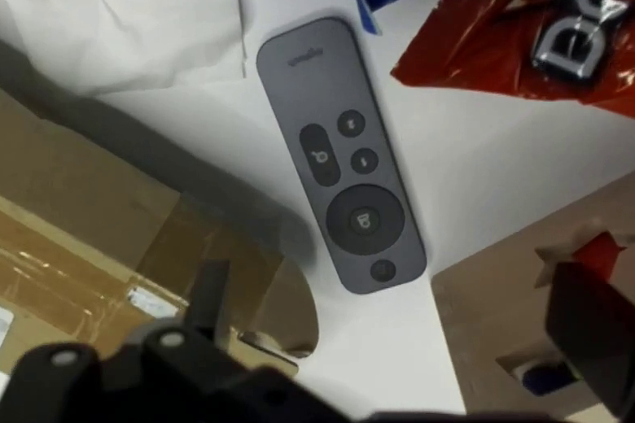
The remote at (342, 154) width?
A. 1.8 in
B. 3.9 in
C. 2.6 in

A

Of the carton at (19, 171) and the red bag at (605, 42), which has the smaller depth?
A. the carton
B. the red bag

B

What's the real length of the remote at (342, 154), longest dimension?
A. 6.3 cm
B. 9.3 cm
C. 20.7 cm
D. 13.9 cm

D

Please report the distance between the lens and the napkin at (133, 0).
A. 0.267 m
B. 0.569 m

A

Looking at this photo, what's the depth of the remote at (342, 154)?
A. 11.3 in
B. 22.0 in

A

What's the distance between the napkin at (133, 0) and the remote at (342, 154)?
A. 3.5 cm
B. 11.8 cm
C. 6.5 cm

B

